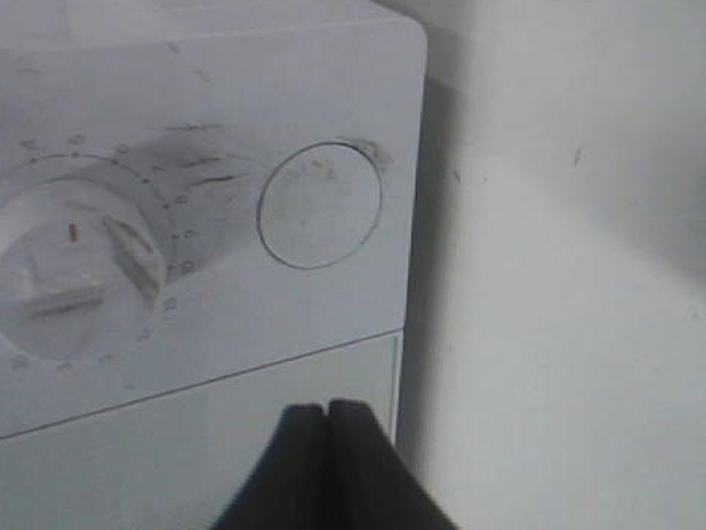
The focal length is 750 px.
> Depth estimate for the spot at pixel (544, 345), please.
0.198 meters.
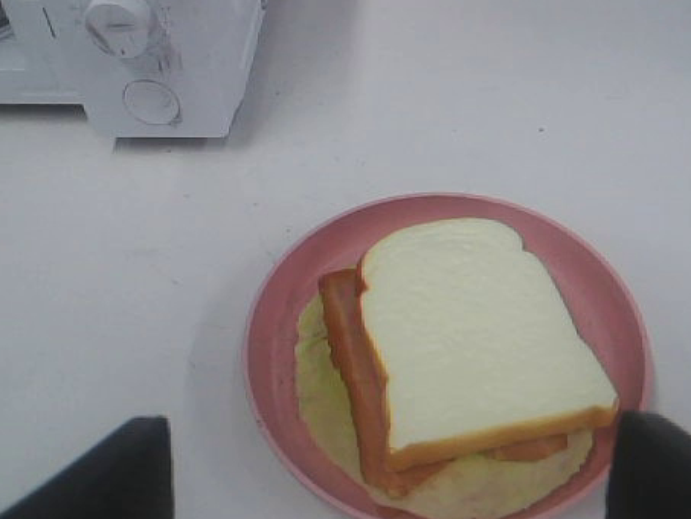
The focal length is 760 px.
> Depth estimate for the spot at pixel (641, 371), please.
0.378 meters.
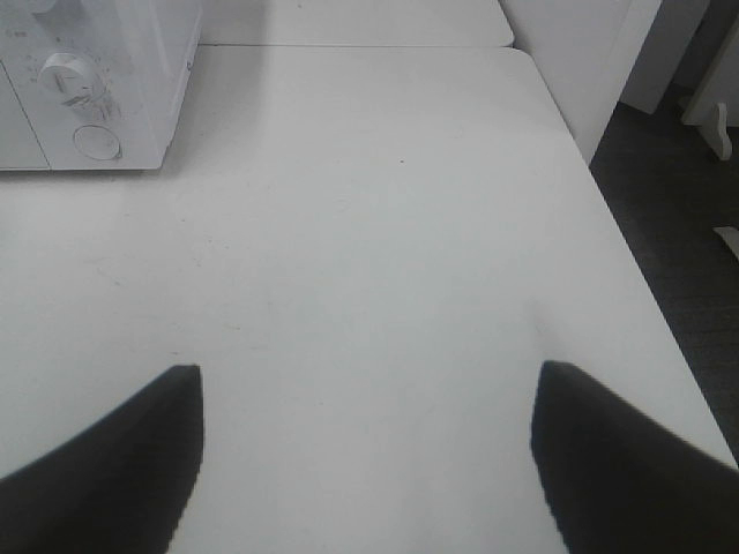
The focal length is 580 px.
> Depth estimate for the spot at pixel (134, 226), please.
0.487 meters.
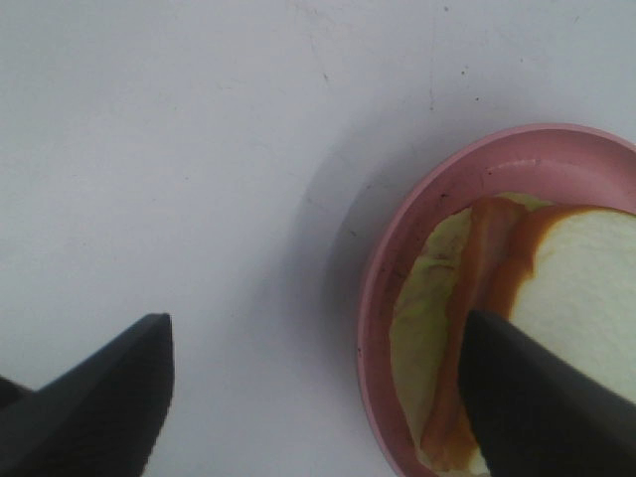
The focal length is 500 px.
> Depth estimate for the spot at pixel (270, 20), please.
0.247 meters.
